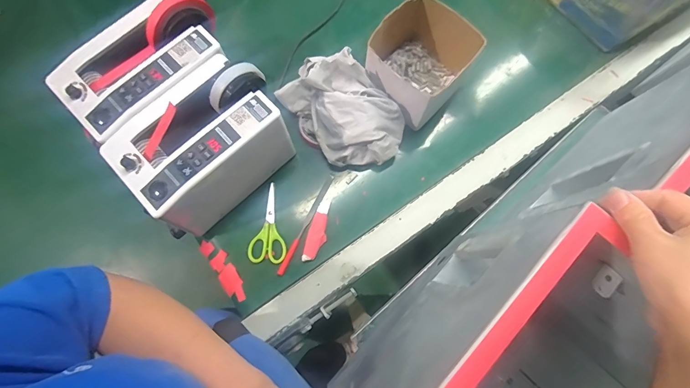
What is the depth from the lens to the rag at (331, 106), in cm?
56.7
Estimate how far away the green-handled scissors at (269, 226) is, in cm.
56.5
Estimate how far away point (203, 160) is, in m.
0.451
